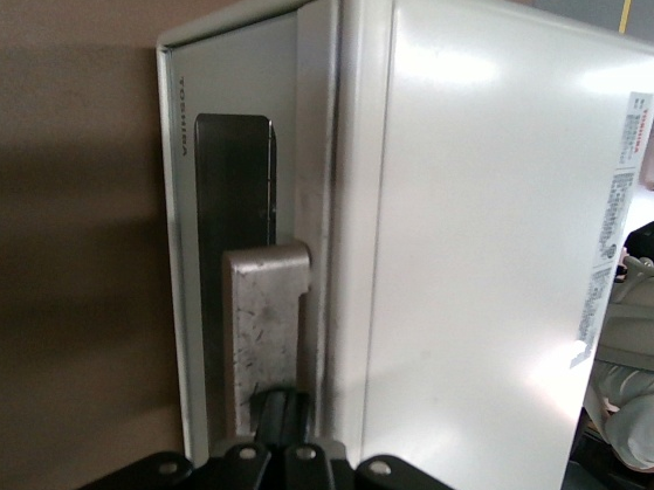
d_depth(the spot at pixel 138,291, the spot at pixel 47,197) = 4.6 cm.
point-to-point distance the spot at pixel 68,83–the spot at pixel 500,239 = 24.6 cm.
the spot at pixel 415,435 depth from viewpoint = 17.7 cm.
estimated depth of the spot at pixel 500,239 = 17.7 cm.
